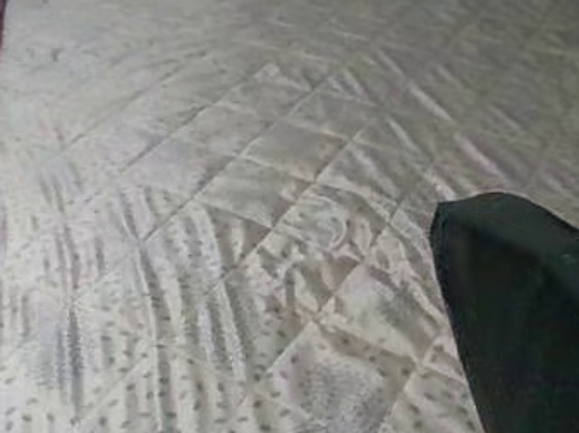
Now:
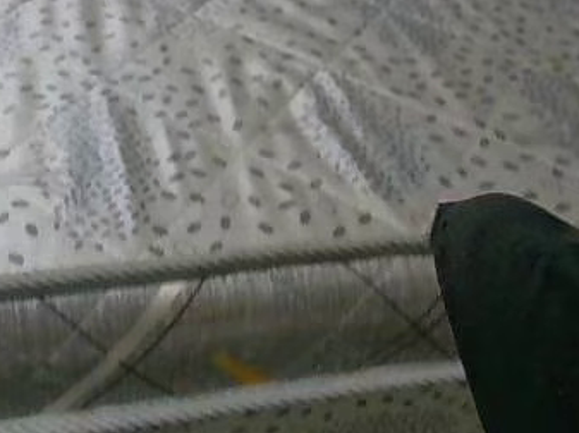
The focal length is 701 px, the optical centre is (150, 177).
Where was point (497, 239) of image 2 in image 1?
on the gripper
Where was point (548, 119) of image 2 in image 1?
out of view
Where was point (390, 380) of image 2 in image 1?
out of view
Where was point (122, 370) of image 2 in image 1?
out of view
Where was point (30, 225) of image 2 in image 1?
out of view
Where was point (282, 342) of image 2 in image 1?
out of view
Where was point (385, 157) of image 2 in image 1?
out of view
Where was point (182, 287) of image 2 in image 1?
out of view
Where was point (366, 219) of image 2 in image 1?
out of view
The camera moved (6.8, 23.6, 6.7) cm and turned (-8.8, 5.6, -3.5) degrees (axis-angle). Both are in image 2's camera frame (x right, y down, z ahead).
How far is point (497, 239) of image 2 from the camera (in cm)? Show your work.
Match in image 1: it moves with the camera, so can't triangulate
Depth ≈ 8.5 cm
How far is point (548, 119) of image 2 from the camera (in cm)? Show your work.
Match in image 1: out of view, so can't triangulate
Depth ≈ 42.0 cm
